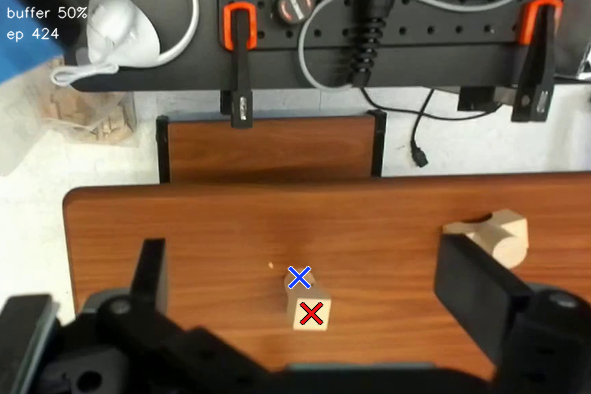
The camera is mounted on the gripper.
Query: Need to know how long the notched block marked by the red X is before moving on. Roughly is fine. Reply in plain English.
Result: Looks like 6 centimetres.
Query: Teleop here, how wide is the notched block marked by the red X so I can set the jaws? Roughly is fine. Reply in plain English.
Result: It measures about 4 centimetres.
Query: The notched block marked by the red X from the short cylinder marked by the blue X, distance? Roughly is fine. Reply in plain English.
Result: About 4 centimetres.
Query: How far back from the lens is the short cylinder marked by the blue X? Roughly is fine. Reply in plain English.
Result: About 48 centimetres from the camera.
